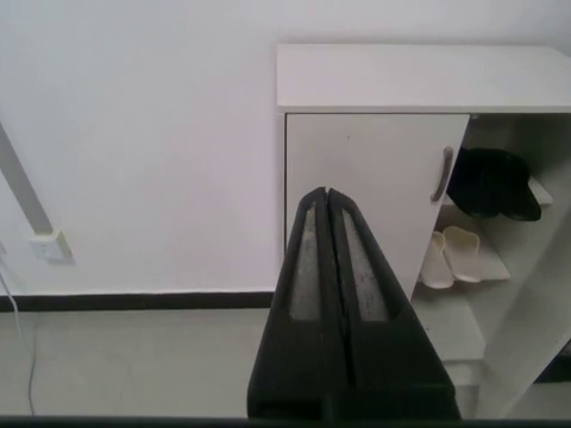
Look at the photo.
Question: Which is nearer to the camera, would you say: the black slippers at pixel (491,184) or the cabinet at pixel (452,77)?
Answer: the cabinet

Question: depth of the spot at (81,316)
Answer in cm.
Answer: 123.2cm

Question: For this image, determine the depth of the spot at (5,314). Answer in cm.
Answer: 124.3cm

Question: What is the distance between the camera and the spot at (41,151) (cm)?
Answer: 89.7cm

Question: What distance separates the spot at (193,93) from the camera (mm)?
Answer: 822mm

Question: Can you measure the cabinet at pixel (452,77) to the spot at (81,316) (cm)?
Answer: 122.2cm

